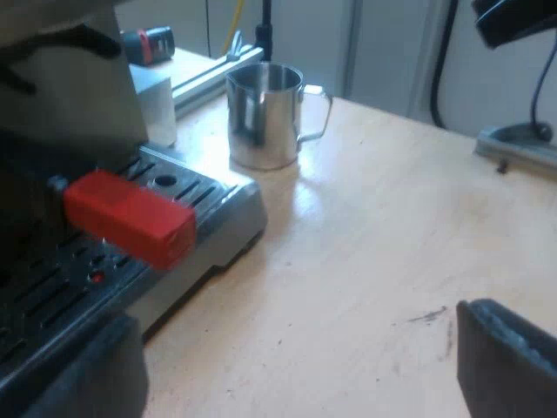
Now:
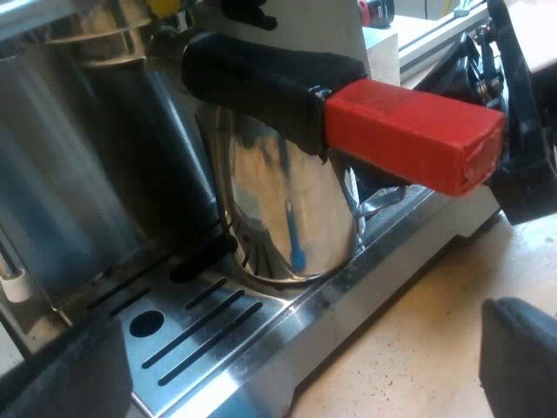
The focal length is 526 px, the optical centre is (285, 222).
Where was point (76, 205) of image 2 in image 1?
out of view
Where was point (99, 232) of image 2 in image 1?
out of view
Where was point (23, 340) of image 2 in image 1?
out of view
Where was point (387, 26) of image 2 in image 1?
[168, 59]
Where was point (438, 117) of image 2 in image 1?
[147, 211]
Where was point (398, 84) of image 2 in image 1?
[173, 121]
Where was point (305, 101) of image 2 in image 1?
[47, 190]
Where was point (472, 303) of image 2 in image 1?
[227, 321]
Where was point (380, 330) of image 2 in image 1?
[148, 353]
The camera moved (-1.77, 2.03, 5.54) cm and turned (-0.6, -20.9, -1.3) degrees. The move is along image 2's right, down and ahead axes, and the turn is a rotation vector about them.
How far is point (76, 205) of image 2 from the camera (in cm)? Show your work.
Same point in image 1: out of view, so can't triangulate
Depth ≈ 29.3 cm
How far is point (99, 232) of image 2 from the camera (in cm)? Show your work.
Same point in image 1: out of view, so can't triangulate
Depth ≈ 30.9 cm
